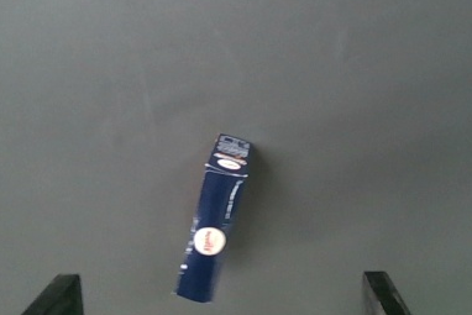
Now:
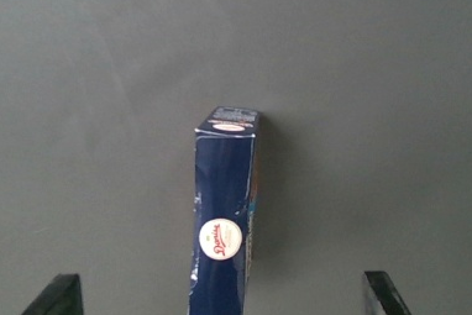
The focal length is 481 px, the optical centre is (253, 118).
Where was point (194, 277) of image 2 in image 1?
[186, 265]
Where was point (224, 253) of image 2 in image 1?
[210, 251]
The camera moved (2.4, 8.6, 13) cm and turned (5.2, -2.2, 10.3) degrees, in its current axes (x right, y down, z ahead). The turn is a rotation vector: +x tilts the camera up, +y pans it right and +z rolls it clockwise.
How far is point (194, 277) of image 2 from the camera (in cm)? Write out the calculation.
Match in image 1: (186, 265)
Lens distortion: small
Corrected for the turn = (186, 265) rotated by (-5.2, 2.2, -10.3) degrees = (235, 322)
Parallax in y = 322 - 277 = 45 px
Pixels from centre = 322 - 118 = 204 px
Depth = (focal length × move down - pixels from centre × move ahead) / parallax = (481 × 8.6 - 204 × 13) / 45 = (4136.6 - 2652) / 45 = 1484.6 / 45 = 33.0 cm
